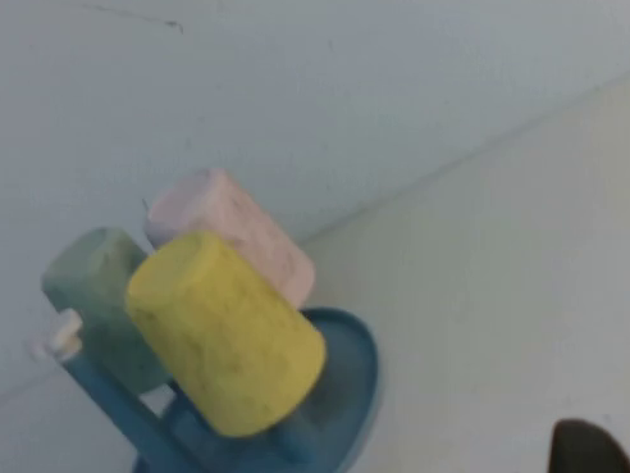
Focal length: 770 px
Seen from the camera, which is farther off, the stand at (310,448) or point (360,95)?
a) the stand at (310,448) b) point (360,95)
b)
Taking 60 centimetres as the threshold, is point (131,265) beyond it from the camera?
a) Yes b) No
b)
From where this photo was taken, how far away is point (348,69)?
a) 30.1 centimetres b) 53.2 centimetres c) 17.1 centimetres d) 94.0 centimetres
b)
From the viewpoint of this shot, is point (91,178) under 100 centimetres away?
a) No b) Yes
b)
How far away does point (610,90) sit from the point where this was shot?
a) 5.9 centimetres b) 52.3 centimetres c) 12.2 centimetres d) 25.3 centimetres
b)
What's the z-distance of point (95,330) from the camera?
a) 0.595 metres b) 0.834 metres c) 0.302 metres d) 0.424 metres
d)
